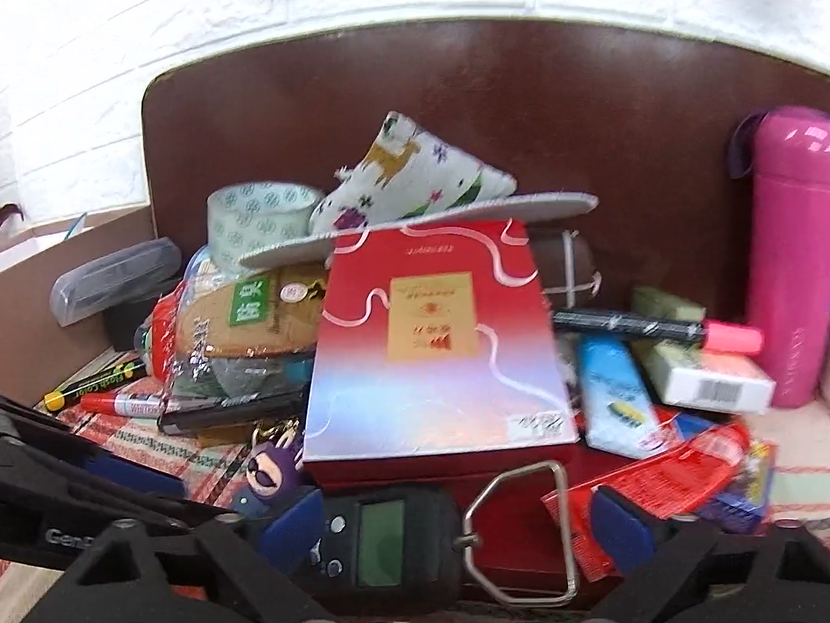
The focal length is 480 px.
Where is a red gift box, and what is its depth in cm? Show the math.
Pixel: (440, 346)
Edge pixels: (316, 361), (553, 343)
Span in pixels = √((553 - 316)² + (361 - 343)²) = 238 px
Real span ≈ 9.9 cm
Depth = focal length × real span / span in pixels = 480 × 9.9 / 238 = 20.0 cm
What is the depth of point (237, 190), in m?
0.325
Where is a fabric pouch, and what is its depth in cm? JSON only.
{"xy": [408, 174], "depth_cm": 25.6}
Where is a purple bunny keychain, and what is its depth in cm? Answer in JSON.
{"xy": [271, 471], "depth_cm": 19.7}
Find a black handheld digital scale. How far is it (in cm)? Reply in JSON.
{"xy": [377, 539], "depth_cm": 16.5}
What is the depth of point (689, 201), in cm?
30.0
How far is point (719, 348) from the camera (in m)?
0.269
